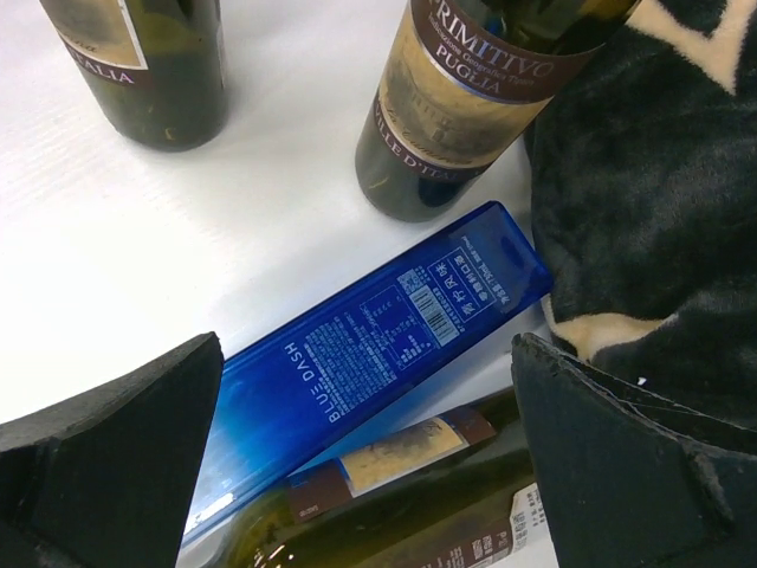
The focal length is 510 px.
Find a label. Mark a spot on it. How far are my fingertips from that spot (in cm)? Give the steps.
Where the fingertips would meet: at (364, 343), depth ≈ 15.0 cm
Label: at (349, 476), depth ≈ 23.2 cm
Forward = object depth − fingertip depth = 23.2 − 15.0 = 8.2 cm
Right of the fingertips ≈ -0.8 cm
Down from the fingertips ≈ 7.0 cm
Distance = √(forward² + right² + down²) = √(8.2² + (-0.8)² + 7.0²) = 10.8 cm
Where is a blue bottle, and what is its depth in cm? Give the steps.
Position in the image: (353, 354)
Edges: (302, 315), (372, 415)
Size in the image = √((372 − 302)² + (415 − 315)²) = 122 px
True size ≈ 5.8 cm
Depth = focal length × true size ÷ size in the image = 510 × 5.8 ÷ 122 = 24.2 cm
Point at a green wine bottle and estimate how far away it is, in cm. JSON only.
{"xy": [485, 53], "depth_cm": 17.2}
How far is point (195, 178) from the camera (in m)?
0.310
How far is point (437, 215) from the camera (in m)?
0.316
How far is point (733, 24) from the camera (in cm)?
20.9
